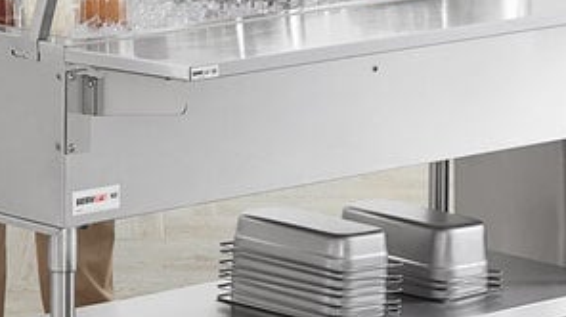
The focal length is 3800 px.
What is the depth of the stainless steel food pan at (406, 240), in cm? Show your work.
Opposite edges: (343, 216), (485, 242)
Actual size ~ 25.0 cm
Apparent size = sqrt((485 - 343)**2 + (242 - 216)**2) = 144 px
Depth = focal length * actual size / apparent size = 3800 * 25.0 / 144 = 659.7 cm
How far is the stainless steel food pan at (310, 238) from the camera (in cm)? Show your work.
Opposite edges: (236, 222), (387, 249)
Actual size ~ 25.9 cm
Apparent size = sqrt((387 - 236)**2 + (249 - 222)**2) = 153 px
Depth = focal length * actual size / apparent size = 3800 * 25.9 / 153 = 643.3 cm
